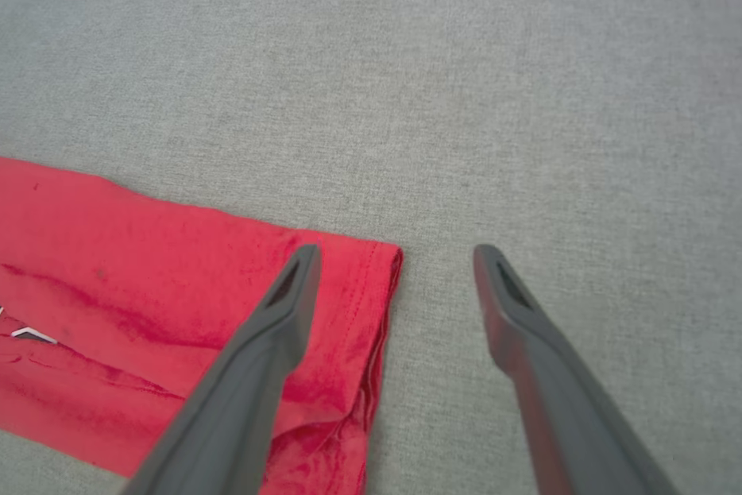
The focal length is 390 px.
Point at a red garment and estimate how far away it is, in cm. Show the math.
Location: (129, 274)
Edge pixels: (90, 461), (153, 199)
Span in the image = √((153 − 90)² + (461 − 199)²) = 269 px
Actual span ≈ 14.0 cm
Depth = focal length × actual span ÷ span in the image = 390 × 14.0 ÷ 269 = 20.3 cm
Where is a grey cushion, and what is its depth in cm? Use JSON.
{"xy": [617, 113], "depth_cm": 19.7}
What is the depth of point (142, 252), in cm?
21.6
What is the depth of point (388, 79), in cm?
23.0
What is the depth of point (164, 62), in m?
0.27
